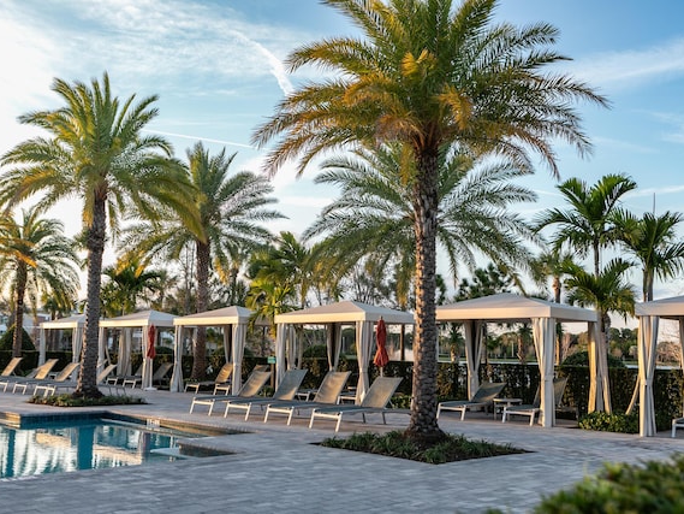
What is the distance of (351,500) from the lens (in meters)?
7.33

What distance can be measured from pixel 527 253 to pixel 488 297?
2.78 m

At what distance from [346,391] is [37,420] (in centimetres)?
768

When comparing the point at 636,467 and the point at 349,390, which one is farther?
the point at 349,390

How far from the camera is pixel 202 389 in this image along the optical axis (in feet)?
83.0

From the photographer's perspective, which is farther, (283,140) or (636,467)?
(283,140)

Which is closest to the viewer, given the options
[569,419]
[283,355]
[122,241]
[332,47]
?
[332,47]

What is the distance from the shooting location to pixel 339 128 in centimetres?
1233

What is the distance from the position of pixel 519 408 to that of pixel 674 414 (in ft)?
10.3

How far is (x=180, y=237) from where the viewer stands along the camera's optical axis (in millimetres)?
26539

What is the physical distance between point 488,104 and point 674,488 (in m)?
9.51

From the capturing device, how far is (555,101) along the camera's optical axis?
38.8 feet

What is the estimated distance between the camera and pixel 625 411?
16015 mm

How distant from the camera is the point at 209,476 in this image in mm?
8521

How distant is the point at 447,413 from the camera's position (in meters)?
18.0

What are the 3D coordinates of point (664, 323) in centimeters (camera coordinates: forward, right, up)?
(2798, 1227, -252)

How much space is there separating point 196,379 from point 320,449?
15750mm

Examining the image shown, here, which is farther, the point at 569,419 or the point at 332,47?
the point at 569,419

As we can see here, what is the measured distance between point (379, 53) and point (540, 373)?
8.58 metres

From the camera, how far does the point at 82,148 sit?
1839cm

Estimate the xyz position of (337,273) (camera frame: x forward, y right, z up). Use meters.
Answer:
(21.67, -0.14, -0.50)

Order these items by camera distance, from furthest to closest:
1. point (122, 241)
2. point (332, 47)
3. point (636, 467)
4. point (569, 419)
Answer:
point (122, 241), point (569, 419), point (332, 47), point (636, 467)

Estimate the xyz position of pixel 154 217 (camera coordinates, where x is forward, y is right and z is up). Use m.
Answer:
(19.56, -5.04, 1.07)
